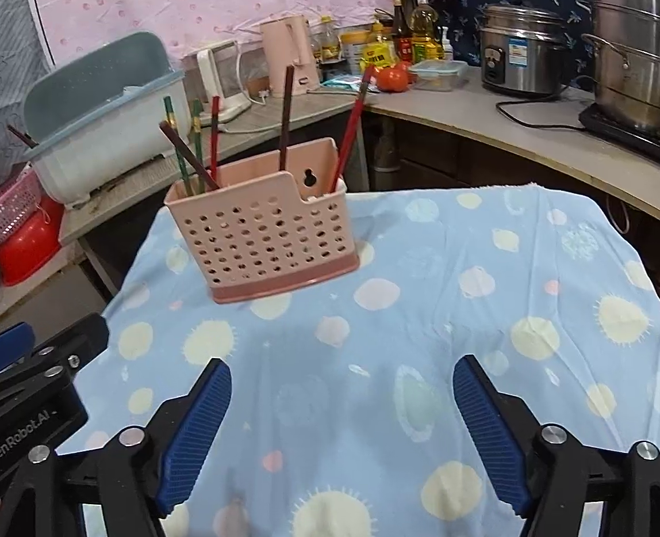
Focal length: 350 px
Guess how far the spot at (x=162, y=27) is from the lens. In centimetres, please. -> Depth: 72.7 cm.
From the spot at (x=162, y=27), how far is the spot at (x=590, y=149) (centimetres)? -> Just about 106.6 cm.
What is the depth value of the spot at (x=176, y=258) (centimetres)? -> 48.5 cm from the camera.
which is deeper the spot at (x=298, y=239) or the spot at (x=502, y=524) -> The spot at (x=298, y=239) lies farther out.
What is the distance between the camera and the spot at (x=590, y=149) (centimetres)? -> I'd say 52.5 cm.
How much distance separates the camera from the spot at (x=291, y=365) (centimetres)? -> The camera is 33.6 cm from the spot at (x=291, y=365).
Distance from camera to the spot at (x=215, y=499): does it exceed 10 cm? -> Yes.
